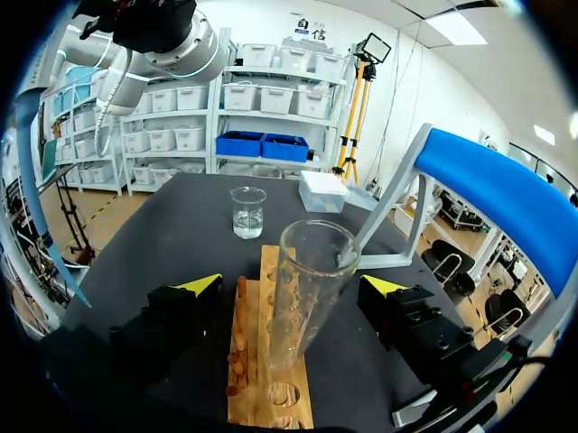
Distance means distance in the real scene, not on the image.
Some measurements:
The spot at <355, 59> to the spot at <292, 152>, how far? A rough figure will do.
That's roughly 1.1 metres.
does the camera sit more than 0.09 metres from the spot at <267, 320>
Yep
What depth does the camera see the spot at <292, 152> at? A rough figure will do.
The depth is 1.6 metres.
Which is nearest the camera out of the spot at <355, 59> and the spot at <404, 136>?
The spot at <355, 59>, I think.
please estimate depth for the spot at <364, 200>
A rough figure will do.
It's roughly 0.5 metres from the lens.
If you stretched a string from the spot at <215, 89> straight to the spot at <202, 249>, how long would it be? A rough figure will do.
1.6 metres or so.
